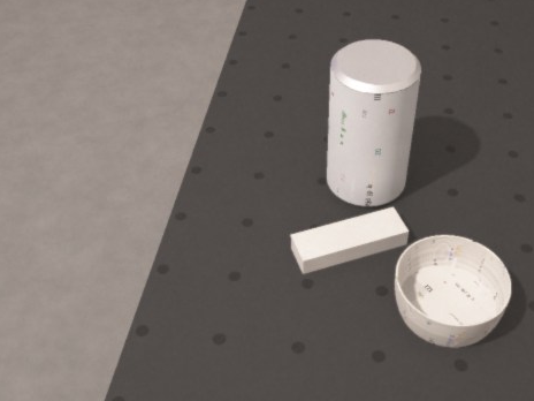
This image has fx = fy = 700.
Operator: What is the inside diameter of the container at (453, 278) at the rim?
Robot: 3.0 in
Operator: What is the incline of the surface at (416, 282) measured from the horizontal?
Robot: 0 deg
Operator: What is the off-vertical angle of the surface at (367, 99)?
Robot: 0 deg
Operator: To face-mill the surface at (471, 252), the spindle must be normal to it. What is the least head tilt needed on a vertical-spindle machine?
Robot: 85 deg
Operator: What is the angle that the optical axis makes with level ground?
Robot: 46 deg
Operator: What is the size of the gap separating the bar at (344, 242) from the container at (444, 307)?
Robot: 0.9 in
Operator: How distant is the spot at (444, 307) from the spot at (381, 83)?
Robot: 6.4 in
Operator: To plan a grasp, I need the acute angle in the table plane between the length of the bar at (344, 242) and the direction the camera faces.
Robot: 74 deg
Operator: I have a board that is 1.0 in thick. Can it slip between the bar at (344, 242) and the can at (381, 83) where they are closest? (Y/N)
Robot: N
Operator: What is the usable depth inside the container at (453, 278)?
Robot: 1.1 in
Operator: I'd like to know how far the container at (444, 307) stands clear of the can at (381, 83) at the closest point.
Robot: 2.5 in
